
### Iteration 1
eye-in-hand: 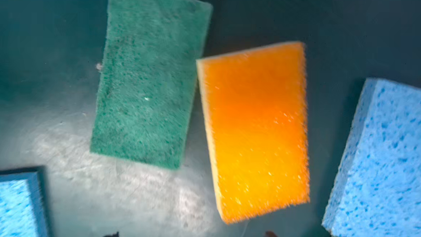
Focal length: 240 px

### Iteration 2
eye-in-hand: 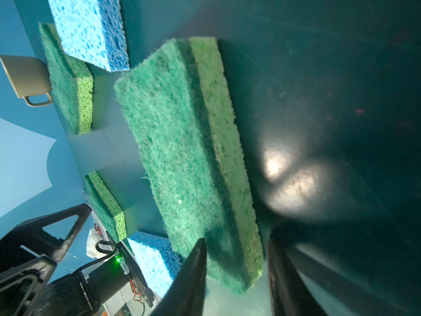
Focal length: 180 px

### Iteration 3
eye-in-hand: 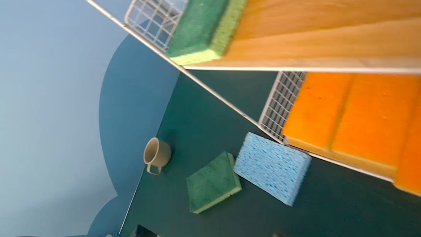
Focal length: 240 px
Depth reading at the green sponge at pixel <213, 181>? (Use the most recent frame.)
47.3 cm, roughly.
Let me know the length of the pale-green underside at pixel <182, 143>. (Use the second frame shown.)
My estimate is 10.8 cm.
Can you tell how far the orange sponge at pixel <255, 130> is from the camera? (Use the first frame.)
I'd say 17.5 cm.
